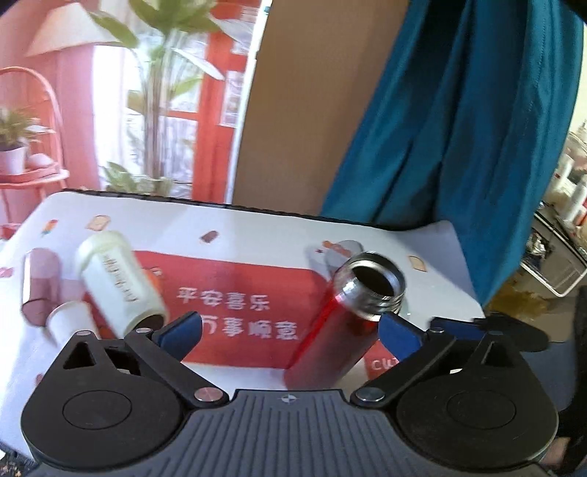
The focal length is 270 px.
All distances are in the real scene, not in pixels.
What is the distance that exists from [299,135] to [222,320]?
1.382 ft

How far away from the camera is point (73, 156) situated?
0.542 metres

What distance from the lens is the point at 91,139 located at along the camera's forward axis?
0.536 m

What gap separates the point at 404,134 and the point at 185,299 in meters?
0.451

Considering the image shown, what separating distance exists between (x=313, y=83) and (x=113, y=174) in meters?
0.565

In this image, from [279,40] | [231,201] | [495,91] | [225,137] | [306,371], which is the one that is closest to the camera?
[306,371]

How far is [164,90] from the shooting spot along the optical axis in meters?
0.520

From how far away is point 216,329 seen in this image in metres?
0.333

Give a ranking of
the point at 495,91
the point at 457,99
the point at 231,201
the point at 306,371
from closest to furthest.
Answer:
the point at 306,371 → the point at 495,91 → the point at 457,99 → the point at 231,201

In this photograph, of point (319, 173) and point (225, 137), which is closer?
point (319, 173)

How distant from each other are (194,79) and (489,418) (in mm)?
705

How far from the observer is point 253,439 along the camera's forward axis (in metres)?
0.045

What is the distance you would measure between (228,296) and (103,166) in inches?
21.83

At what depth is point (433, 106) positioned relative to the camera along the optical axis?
375 millimetres

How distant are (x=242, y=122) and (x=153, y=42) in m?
0.316

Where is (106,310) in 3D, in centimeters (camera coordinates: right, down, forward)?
(-20.5, 6.9, 24.9)

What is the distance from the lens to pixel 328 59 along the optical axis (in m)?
0.443

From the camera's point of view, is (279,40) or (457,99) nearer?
(457,99)

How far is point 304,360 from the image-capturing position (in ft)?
0.823

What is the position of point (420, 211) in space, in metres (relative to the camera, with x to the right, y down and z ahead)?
(0.294, -0.084, 0.569)

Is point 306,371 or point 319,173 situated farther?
point 319,173

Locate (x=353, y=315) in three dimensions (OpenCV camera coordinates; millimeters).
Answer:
(43, 46, 182)

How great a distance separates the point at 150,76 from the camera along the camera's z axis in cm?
48.5
